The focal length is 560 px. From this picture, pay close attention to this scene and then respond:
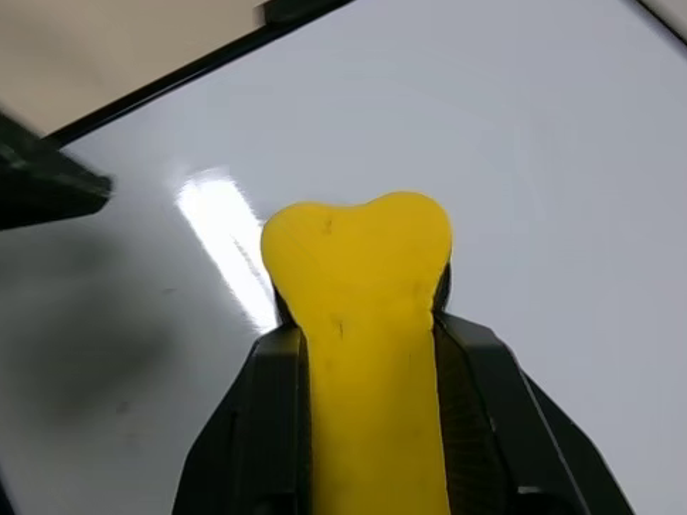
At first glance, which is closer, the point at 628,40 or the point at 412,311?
the point at 412,311

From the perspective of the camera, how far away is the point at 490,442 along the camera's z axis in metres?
0.07

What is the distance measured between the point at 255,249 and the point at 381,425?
0.167ft

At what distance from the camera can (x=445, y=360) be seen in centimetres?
8.8

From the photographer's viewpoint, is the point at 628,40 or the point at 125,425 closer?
the point at 125,425

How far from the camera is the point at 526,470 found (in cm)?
6.2

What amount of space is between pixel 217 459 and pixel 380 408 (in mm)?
32

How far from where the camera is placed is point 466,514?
0.07 m

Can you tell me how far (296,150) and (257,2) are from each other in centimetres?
4.9

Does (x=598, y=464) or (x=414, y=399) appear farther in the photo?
(x=414, y=399)

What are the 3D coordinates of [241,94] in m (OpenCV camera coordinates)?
(-0.025, -0.040, 0.137)

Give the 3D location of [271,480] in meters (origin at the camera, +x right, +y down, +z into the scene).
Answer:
(-0.008, 0.025, 0.060)

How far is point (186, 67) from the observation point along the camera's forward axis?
14.1cm

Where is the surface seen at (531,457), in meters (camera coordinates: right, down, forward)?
(0.021, 0.023, 0.063)

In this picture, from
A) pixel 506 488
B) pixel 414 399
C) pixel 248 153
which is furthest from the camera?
pixel 248 153

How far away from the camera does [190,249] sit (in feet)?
0.39

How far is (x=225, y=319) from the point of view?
0.381ft

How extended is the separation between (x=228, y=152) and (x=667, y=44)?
4.65 inches

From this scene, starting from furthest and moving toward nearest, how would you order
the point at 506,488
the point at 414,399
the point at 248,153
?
the point at 248,153 → the point at 414,399 → the point at 506,488

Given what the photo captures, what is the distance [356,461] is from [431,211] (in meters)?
0.05

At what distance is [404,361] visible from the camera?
93 millimetres

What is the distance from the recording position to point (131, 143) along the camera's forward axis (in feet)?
0.42
